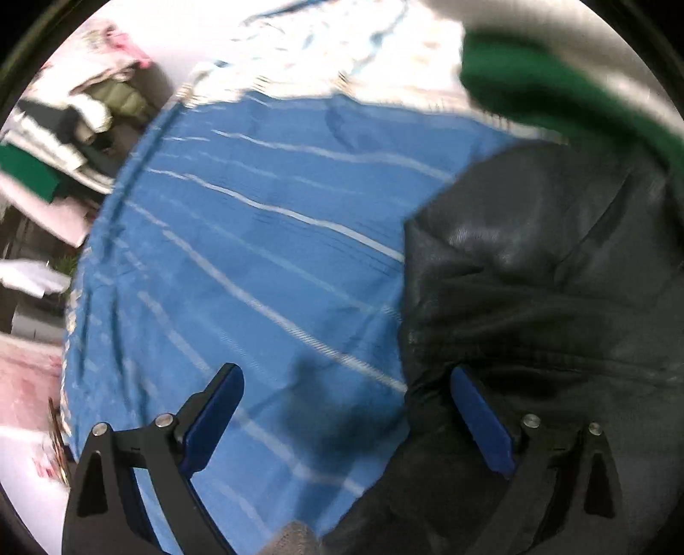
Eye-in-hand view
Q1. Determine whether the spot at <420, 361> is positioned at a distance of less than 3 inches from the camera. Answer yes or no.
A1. no

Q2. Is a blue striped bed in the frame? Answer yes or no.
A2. yes

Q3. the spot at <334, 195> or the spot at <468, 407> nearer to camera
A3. the spot at <468, 407>

